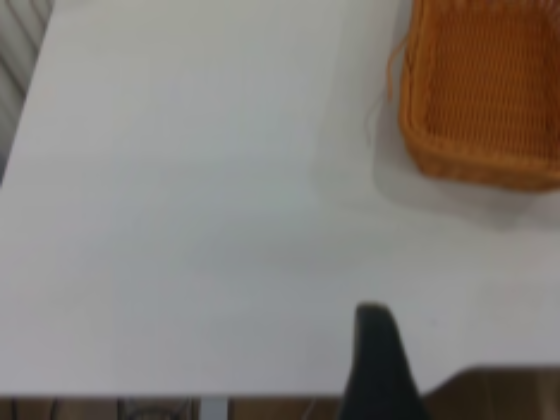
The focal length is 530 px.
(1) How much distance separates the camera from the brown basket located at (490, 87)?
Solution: 22.8 in
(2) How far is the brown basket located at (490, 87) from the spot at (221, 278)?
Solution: 13.8 in
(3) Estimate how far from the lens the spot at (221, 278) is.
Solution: 19.5 in
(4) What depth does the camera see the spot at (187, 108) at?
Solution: 23.0 in
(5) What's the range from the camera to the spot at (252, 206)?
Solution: 20.8 in
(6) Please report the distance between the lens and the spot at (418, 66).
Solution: 20.1 in
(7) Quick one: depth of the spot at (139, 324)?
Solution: 18.8 in
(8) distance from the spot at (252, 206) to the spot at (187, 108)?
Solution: 5.6 in
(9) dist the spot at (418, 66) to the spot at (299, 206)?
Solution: 6.9 in
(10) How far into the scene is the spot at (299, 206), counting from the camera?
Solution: 20.8 in
